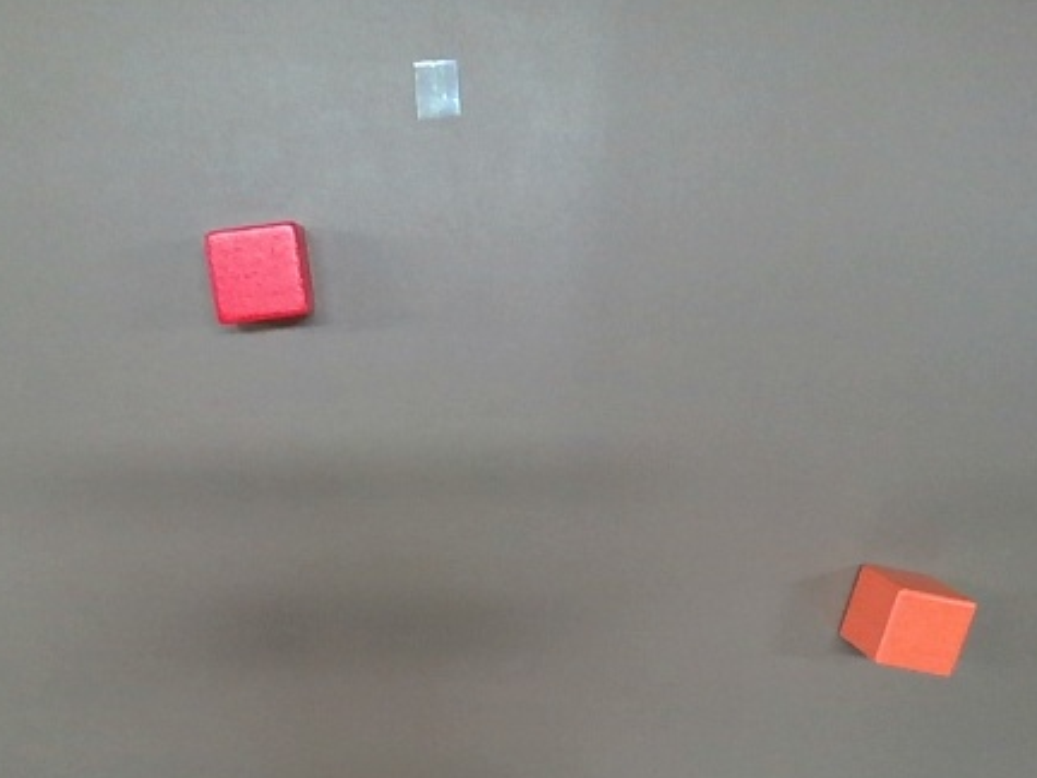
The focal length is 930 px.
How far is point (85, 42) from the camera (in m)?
0.509
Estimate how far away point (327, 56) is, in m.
0.513
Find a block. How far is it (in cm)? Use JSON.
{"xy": [906, 620], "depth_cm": 55.1}
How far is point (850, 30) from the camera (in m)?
0.513
